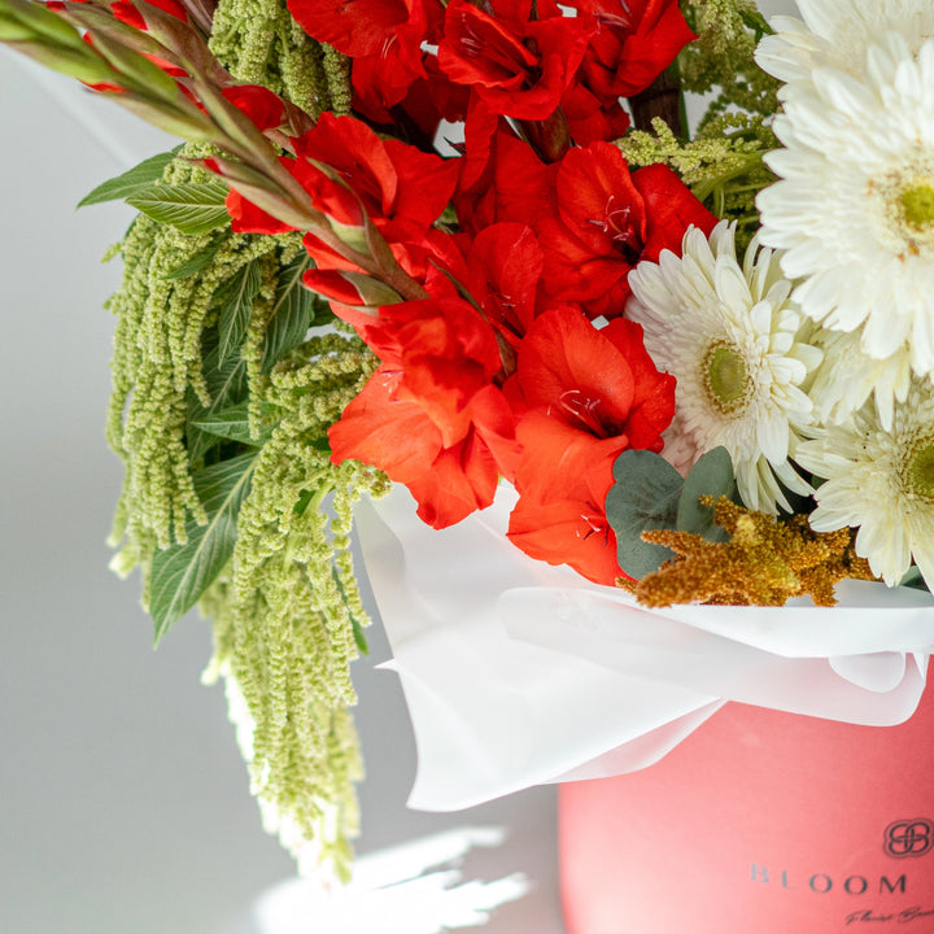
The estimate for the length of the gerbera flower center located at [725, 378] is 2.5 cm.
